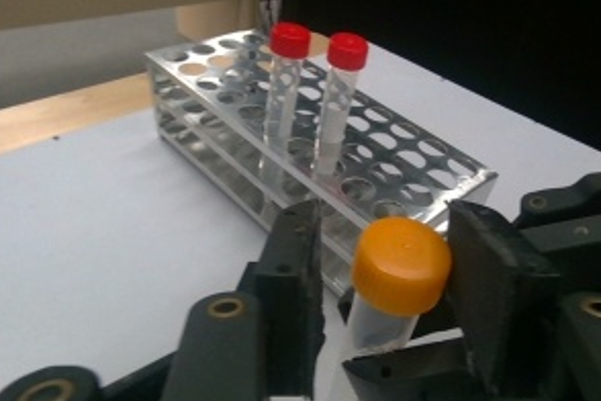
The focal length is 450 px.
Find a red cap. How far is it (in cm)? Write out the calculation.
Pixel: (289, 35)
Opposite edges: (270, 40), (309, 40)
Size in pixels = 309 - 270 = 39 px
Physical size ≈ 2.0 cm
Distance from the camera = focal length × physical size / size in pixels = 450 × 2.0 / 39 = 23.1 cm
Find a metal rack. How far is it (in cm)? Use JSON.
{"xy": [403, 172], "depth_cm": 25.7}
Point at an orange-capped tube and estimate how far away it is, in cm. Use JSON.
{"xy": [401, 266], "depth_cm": 9.3}
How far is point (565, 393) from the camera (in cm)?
7.2
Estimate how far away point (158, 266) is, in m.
0.277
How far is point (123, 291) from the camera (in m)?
0.260
